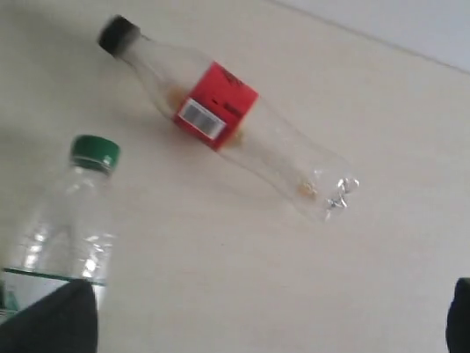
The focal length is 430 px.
If someone blew on the green-capped bottle at (x=57, y=239) from the side facing away from the middle of the photo, which way would it drift in the image, left or right?
right

If the image were flipped top to bottom before planning, on which side, right or left, would the green-capped bottle at (x=57, y=239) appear?
left

